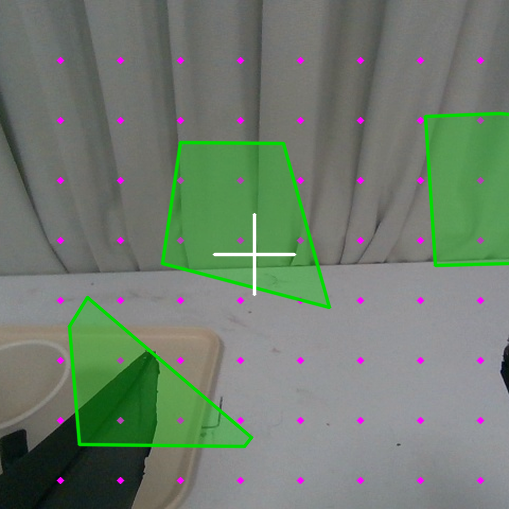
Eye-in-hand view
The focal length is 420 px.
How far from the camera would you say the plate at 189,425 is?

about 38.8 cm

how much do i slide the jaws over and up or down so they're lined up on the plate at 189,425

left: 9.2 cm, down: 25.7 cm

